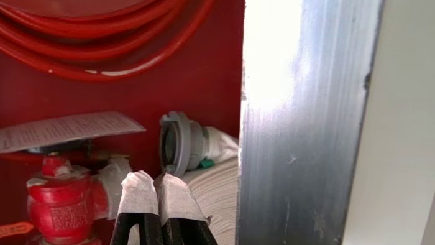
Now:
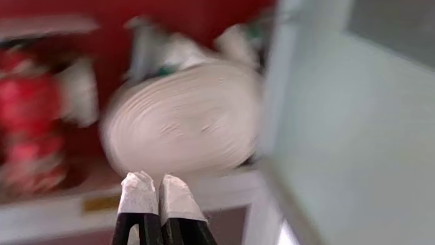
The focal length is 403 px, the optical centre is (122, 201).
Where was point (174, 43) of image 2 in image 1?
[210, 137]
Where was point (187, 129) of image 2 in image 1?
[231, 219]
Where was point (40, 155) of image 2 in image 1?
out of view
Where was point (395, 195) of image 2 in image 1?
out of view
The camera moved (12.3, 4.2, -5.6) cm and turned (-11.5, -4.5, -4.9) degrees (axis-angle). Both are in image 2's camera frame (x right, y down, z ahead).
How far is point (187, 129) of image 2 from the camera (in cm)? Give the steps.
In image 1: (231, 219)
Lens distortion: small
Without the rotation = (231, 219) rotated by (11.5, 4.5, 4.9) degrees = (269, 148)
Parallax in x = 269 - 187 = 82 px
Pixels from centre = 269 - 122 = 147 px
Depth = (focal length * move right - pixels from centre * move ahead) / parallax = (403 * 12.3 - 147 * (-5.6)) / 82 = (4956.9 - (-823.2)) / 82 = 5780.1 / 82 = 70.5 cm
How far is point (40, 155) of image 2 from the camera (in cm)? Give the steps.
In image 1: out of view, so can't triangulate
Depth: about 69.6 cm
